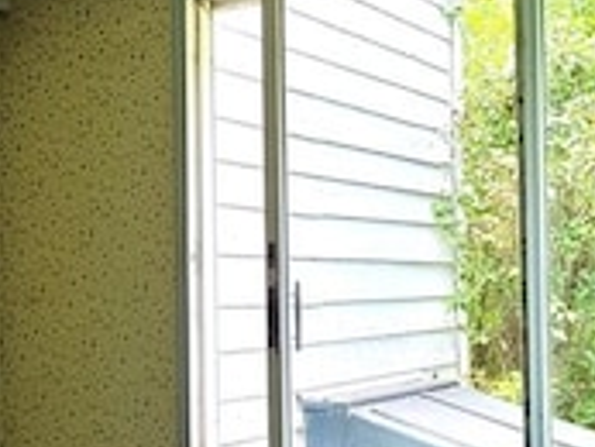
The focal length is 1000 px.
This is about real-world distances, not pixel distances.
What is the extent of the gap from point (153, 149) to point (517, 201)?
144cm

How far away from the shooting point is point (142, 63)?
3811 mm

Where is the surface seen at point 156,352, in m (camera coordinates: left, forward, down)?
(0.51, 3.68, 0.48)

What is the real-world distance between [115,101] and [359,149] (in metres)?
1.07

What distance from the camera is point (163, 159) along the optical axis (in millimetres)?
3704

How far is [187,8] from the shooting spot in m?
3.72

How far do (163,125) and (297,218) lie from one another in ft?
2.13

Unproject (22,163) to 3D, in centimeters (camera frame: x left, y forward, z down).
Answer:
(112, 418, -24)

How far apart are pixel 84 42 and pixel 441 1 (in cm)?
155

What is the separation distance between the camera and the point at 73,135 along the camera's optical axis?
4.01m

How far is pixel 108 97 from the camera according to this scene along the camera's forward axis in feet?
12.8

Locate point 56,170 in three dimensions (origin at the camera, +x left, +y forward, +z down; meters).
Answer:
(0.95, 4.05, -0.21)

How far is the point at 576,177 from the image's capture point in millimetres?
2868

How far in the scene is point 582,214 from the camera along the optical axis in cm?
285

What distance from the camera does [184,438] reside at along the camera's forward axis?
3557mm

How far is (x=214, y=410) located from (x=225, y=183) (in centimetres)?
85

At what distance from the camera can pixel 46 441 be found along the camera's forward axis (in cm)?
401
